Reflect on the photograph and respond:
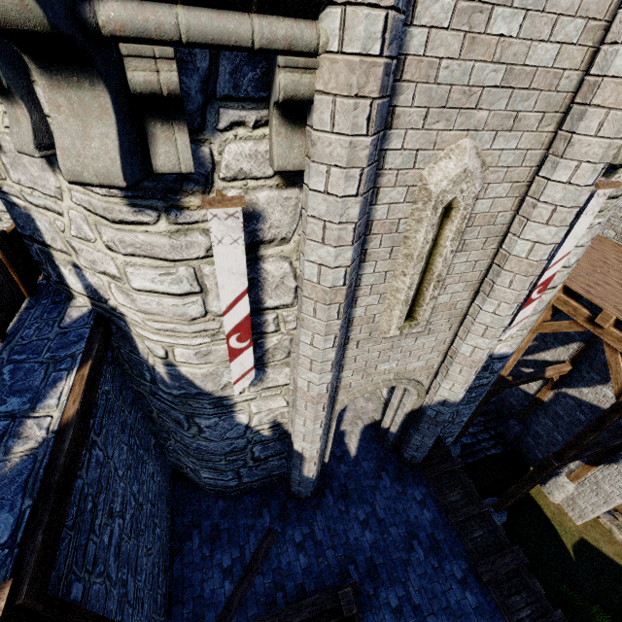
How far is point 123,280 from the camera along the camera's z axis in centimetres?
360

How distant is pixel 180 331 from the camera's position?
3953 mm

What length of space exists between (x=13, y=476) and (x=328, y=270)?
11.2 feet

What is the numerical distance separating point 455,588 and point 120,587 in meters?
6.11

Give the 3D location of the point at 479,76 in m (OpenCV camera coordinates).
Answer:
(1.61, -2.25, 2.98)

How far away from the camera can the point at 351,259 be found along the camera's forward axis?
3.23 meters

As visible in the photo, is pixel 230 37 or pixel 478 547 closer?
pixel 230 37

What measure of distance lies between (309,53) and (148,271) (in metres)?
2.55

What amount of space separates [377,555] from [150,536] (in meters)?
4.51

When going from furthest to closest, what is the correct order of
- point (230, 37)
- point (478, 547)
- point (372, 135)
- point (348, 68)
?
point (478, 547) → point (372, 135) → point (348, 68) → point (230, 37)

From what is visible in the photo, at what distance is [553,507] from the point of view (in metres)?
12.9

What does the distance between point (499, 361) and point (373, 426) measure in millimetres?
3747

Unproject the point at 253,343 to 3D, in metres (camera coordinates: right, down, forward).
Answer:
(-0.82, 0.46, 4.39)

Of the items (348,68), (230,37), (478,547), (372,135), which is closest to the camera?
(230,37)

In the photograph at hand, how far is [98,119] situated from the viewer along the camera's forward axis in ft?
7.05

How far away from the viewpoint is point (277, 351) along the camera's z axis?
15.2 ft

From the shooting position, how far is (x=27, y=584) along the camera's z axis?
2.24 metres

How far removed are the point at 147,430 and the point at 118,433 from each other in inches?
61.6

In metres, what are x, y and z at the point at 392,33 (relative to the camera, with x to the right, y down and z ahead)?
(0.56, -1.92, 2.16)

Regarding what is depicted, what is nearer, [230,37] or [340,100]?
[230,37]

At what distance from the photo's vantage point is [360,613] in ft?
19.1

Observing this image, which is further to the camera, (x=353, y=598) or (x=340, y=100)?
(x=353, y=598)

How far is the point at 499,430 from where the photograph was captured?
14898 millimetres
